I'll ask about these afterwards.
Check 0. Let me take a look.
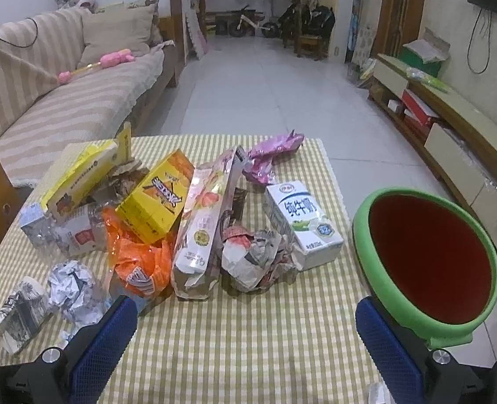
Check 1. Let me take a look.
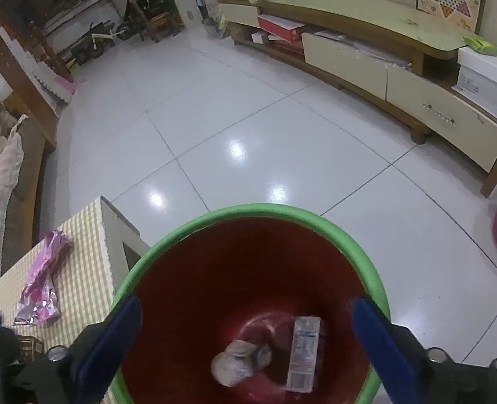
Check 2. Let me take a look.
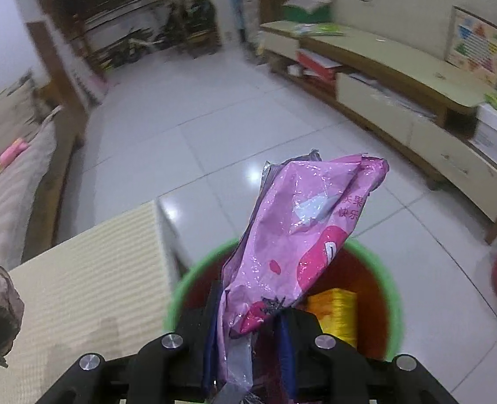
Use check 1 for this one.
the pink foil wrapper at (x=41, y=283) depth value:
285 mm
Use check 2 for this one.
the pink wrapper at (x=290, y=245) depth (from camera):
106 mm
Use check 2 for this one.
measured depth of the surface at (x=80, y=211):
1222 mm
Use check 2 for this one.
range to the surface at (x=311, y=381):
64 mm
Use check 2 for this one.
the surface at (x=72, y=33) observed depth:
2331 mm
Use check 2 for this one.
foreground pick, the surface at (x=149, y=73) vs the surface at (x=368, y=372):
The surface at (x=368, y=372)
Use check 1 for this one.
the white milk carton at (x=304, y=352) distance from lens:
326 mm
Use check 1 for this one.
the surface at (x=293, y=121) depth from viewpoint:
1083 mm
